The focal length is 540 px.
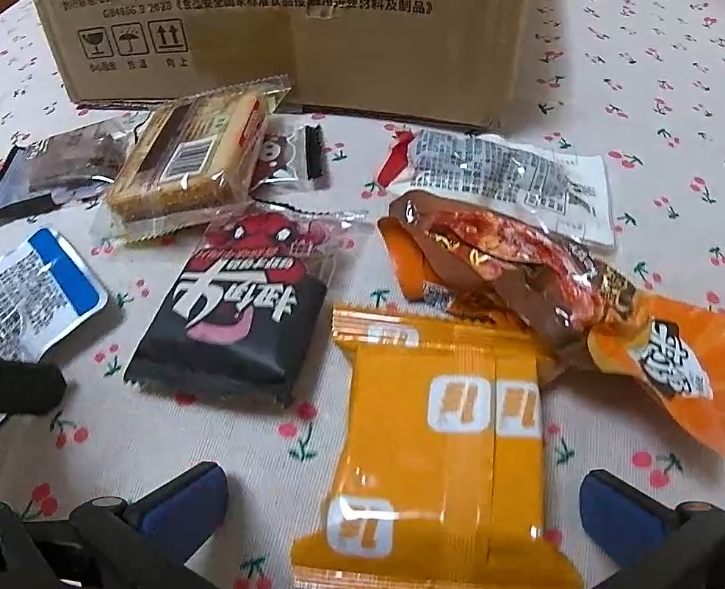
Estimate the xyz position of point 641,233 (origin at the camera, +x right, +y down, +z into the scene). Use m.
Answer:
(0.115, -0.027, 0.205)

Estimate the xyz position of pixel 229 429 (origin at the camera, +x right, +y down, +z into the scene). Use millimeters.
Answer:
(-41, 41, 161)

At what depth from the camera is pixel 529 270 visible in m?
0.17

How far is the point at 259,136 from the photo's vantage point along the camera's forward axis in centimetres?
21.8

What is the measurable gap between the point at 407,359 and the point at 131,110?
0.765 ft

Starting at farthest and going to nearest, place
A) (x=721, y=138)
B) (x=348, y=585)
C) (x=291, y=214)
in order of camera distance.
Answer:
(x=721, y=138) > (x=291, y=214) > (x=348, y=585)

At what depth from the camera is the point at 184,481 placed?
114 mm

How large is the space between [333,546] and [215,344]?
70 millimetres

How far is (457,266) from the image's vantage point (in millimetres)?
174

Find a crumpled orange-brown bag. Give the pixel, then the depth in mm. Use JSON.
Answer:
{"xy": [543, 274], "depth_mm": 166}

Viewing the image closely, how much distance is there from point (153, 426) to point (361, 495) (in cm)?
7.9

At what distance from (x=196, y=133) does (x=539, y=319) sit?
15.3 centimetres

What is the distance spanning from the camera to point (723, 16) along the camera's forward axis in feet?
1.16

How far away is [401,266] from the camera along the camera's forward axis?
18.5cm

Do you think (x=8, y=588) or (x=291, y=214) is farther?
(x=291, y=214)

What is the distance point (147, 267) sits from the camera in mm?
204

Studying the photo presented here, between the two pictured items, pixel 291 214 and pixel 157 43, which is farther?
pixel 157 43

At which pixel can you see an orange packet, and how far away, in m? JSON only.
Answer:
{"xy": [446, 458], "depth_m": 0.125}

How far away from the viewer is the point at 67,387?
0.17m
